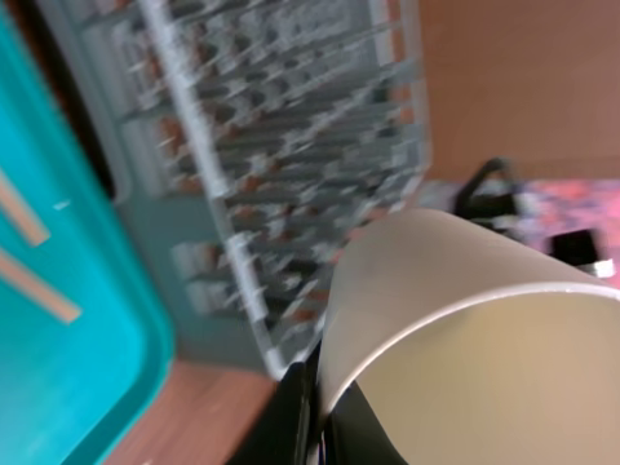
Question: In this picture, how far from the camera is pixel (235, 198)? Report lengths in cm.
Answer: 39.6 centimeters

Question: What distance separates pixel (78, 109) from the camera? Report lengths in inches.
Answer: 10.5 inches

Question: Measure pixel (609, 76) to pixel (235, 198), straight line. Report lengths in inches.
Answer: 28.0 inches

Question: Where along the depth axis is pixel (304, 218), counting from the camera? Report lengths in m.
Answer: 0.461 meters

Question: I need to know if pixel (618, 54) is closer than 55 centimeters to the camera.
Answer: nope

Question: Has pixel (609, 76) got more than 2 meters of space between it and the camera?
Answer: nope

